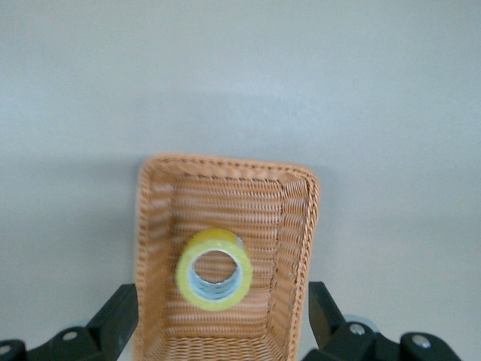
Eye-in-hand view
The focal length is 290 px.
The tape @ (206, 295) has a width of 4.2in.
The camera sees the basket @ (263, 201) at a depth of 17.5in.
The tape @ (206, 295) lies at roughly 17.0in from the camera.
